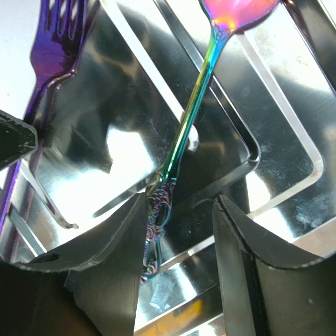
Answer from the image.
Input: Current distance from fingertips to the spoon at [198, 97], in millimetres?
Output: 52
